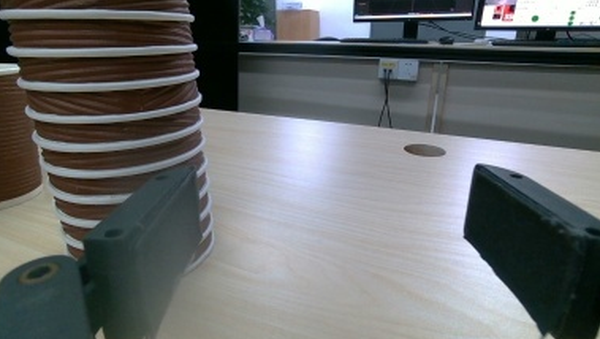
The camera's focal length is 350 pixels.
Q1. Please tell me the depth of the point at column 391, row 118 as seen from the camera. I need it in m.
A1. 1.58

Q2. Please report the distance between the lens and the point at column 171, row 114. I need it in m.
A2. 0.18

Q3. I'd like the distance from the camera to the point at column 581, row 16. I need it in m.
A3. 1.38

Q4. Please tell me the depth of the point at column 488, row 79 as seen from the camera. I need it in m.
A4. 1.36

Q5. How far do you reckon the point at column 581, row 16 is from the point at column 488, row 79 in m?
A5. 0.48

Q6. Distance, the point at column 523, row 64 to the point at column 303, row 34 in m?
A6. 3.41

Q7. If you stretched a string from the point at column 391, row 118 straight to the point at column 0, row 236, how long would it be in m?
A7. 1.51

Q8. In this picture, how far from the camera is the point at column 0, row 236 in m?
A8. 0.25

